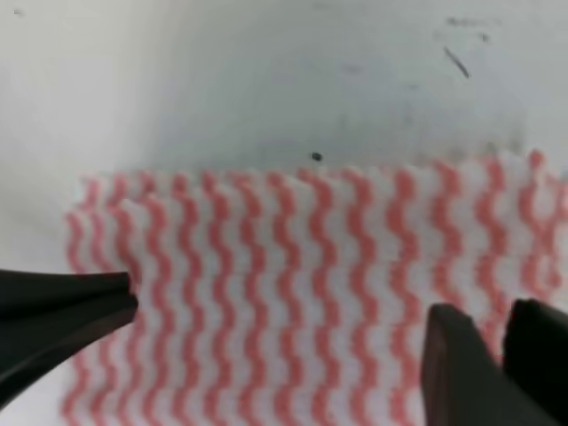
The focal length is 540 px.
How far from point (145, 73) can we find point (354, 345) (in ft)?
0.485

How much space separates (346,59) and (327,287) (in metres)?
0.089

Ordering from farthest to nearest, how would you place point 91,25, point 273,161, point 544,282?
point 91,25, point 273,161, point 544,282

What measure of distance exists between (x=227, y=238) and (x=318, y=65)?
78mm

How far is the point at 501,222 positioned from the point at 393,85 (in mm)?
64

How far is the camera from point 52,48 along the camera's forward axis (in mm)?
259

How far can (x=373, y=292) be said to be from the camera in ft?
0.664

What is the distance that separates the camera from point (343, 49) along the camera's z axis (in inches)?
8.34

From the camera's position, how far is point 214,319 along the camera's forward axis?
0.729ft

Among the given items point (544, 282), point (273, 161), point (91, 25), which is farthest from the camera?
point (91, 25)

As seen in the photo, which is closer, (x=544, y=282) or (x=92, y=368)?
(x=544, y=282)

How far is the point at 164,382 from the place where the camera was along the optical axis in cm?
22.9

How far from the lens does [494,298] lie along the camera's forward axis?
0.190 m

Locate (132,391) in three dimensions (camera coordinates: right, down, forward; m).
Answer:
(-0.061, 0.070, 0.234)

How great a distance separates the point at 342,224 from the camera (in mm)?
208

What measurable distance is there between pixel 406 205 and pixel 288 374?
7.9 cm

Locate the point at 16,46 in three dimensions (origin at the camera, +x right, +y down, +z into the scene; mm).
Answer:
(-126, -89, 266)

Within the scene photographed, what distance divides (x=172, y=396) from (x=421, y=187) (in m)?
0.132

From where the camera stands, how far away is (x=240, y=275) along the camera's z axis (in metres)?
0.219

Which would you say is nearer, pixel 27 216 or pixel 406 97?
pixel 406 97

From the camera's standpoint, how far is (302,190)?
213 millimetres

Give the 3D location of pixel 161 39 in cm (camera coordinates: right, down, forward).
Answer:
(-4.9, -8.3, 23.9)
